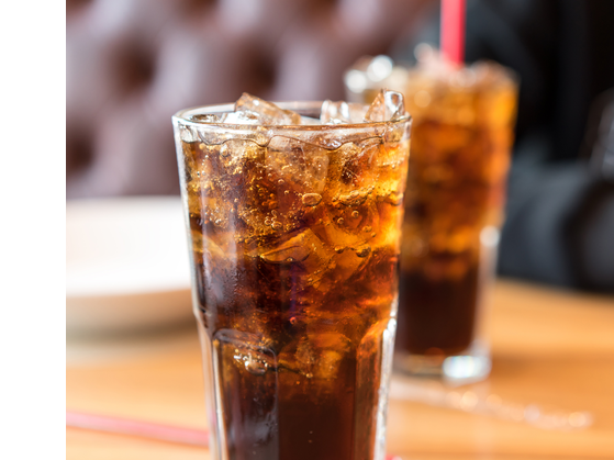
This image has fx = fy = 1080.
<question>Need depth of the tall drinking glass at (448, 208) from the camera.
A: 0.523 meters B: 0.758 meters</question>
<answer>A</answer>
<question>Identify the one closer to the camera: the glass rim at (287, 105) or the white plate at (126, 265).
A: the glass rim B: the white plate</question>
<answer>A</answer>
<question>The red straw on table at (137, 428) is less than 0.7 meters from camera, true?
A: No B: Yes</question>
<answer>B</answer>
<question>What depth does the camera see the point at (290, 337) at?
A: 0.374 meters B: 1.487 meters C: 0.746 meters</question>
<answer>A</answer>
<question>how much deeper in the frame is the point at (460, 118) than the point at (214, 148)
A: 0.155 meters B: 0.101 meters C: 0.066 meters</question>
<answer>A</answer>
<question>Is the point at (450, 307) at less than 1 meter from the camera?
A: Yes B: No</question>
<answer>A</answer>
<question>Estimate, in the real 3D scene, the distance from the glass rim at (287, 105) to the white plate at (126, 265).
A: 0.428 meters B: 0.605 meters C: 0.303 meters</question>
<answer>C</answer>
